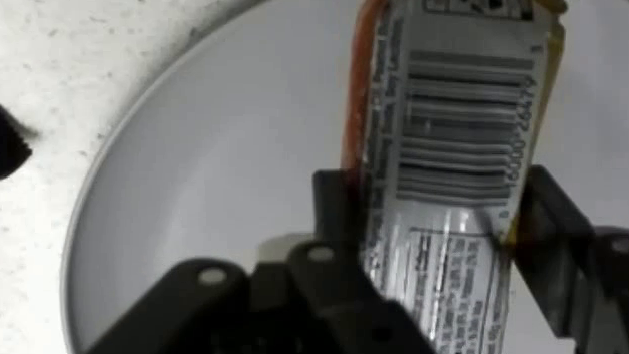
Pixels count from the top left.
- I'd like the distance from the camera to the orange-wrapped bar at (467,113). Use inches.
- 5.9 in
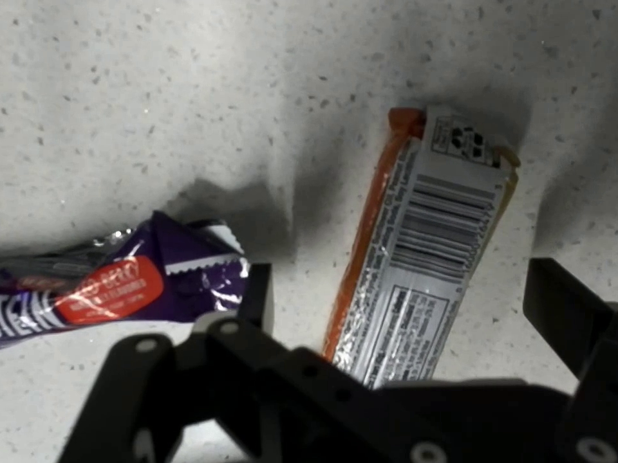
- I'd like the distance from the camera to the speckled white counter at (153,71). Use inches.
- 6.5 in
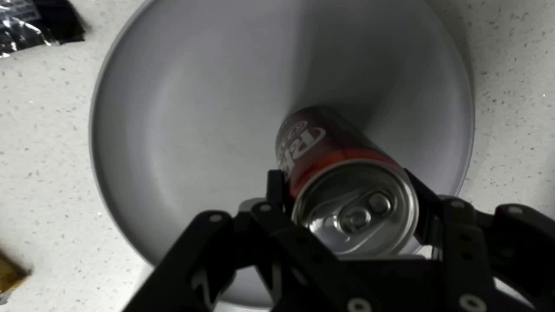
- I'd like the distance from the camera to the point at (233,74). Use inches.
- 8.3 in
